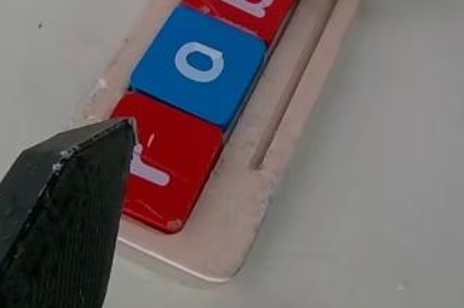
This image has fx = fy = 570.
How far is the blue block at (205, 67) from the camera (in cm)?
16.7
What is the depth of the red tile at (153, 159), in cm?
15.5
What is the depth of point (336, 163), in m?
0.17
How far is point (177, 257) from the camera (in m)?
0.15
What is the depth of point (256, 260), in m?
0.15
